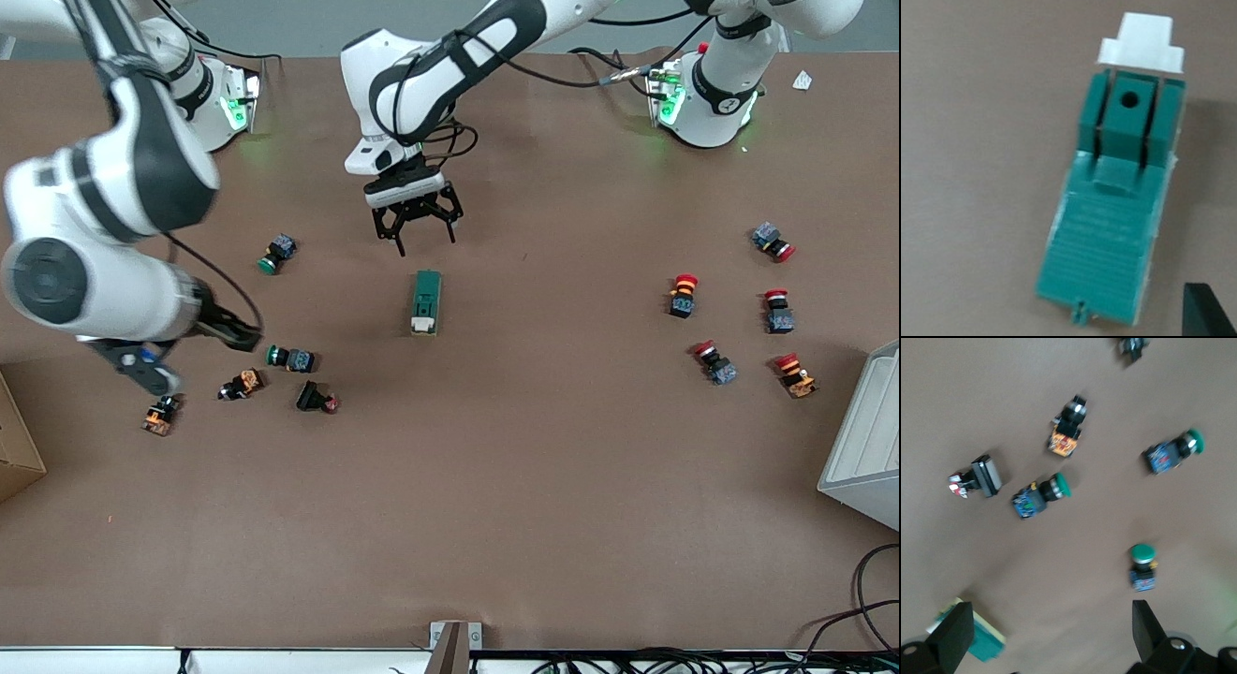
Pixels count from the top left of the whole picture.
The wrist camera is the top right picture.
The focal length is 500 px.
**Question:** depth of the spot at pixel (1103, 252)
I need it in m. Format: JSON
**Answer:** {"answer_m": 0.218}

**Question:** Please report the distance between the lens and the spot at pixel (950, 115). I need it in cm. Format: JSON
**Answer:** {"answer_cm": 29.2}

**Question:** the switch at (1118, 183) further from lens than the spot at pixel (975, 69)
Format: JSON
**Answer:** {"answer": false}

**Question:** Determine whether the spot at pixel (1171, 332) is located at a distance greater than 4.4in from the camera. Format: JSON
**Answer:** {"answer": true}

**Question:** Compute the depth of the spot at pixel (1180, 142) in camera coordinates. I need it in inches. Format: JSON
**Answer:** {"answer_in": 10.4}

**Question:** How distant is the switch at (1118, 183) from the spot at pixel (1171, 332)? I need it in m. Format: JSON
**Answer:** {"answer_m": 0.072}

